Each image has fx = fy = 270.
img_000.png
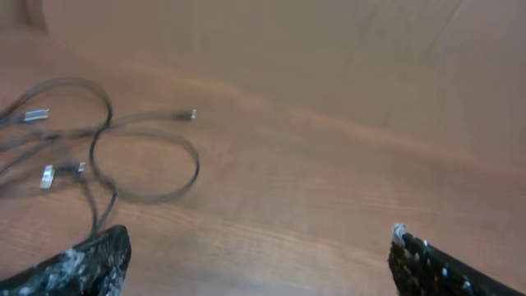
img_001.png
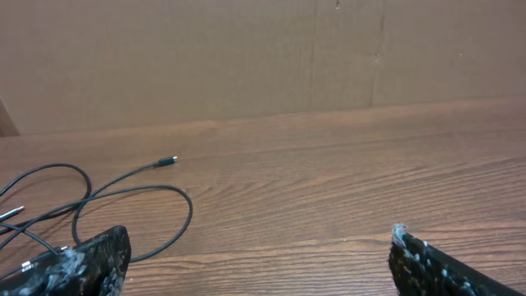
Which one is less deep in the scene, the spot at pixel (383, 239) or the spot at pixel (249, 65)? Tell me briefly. Should be the spot at pixel (383, 239).
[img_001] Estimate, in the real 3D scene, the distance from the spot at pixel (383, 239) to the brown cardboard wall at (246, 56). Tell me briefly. I'd say 43.3 cm.
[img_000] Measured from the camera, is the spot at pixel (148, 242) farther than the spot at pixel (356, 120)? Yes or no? No.
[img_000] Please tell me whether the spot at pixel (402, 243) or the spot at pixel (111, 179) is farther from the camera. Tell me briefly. The more distant is the spot at pixel (111, 179).
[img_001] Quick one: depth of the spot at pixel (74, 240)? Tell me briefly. It's 32.0 cm away.
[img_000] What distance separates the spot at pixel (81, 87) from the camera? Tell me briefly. Close to 48.2 cm.
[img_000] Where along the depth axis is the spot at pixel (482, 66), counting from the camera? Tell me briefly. It's roughly 56.7 cm from the lens.
